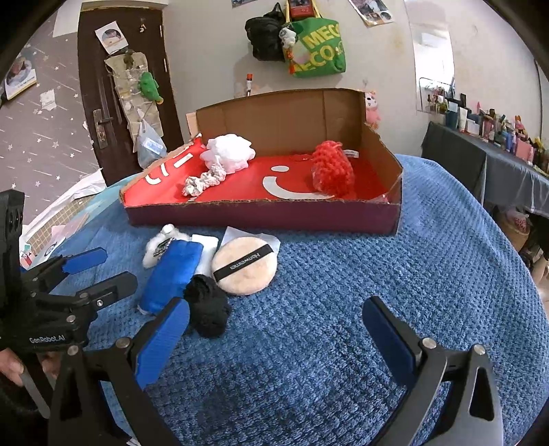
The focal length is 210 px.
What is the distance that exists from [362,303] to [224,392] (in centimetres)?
11.2

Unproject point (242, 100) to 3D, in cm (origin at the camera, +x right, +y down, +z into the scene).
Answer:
(-6.6, -27.8, 35.4)

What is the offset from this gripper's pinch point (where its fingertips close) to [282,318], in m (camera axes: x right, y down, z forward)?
(0.004, 0.020, 0.011)

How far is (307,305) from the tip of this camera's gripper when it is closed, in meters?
0.031

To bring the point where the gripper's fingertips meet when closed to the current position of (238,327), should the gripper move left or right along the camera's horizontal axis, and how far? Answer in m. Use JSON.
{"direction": "left", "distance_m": 0.027}

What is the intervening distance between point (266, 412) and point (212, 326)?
66mm

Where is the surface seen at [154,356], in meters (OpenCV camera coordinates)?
(-0.049, 0.048, 0.066)

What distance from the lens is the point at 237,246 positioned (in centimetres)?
17.9

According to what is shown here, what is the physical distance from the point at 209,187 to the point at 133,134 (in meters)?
1.193

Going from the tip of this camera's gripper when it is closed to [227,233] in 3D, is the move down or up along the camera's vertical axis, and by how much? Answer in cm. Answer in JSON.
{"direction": "up", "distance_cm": 4.1}

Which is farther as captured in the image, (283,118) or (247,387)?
(283,118)

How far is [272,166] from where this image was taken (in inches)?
14.57

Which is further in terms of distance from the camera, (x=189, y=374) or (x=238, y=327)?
(x=238, y=327)

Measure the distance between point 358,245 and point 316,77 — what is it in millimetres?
1261

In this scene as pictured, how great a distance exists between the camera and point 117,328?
0.137 metres

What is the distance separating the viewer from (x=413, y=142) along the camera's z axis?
1.026 meters

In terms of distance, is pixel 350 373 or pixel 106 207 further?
pixel 106 207

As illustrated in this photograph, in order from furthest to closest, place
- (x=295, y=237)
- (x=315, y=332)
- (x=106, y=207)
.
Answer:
(x=106, y=207) > (x=295, y=237) > (x=315, y=332)

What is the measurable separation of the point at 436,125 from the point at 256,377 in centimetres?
135.8

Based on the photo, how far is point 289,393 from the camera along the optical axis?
9.6 centimetres

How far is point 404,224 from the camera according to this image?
0.659 feet

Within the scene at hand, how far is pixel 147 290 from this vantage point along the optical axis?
0.159 metres

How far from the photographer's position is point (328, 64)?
811mm

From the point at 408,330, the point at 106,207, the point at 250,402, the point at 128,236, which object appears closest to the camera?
the point at 408,330

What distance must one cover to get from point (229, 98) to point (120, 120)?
75.7 cm

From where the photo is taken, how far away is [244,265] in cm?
16.5

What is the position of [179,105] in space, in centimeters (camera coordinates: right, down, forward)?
(-76.2, -106.1, 131.0)
